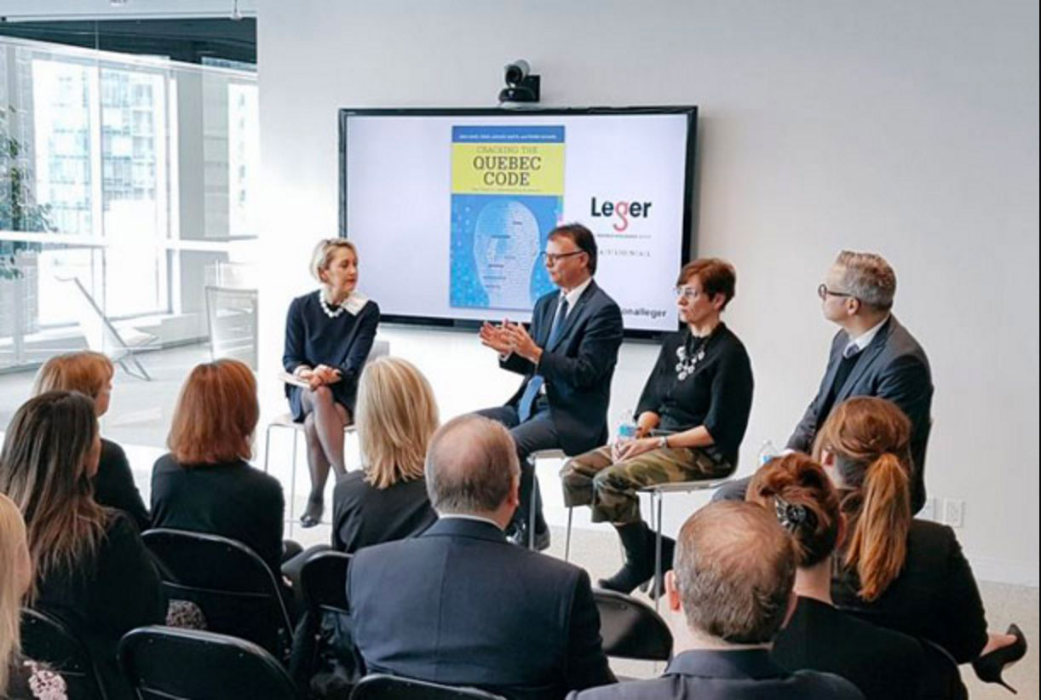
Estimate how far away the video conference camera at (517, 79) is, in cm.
523.0
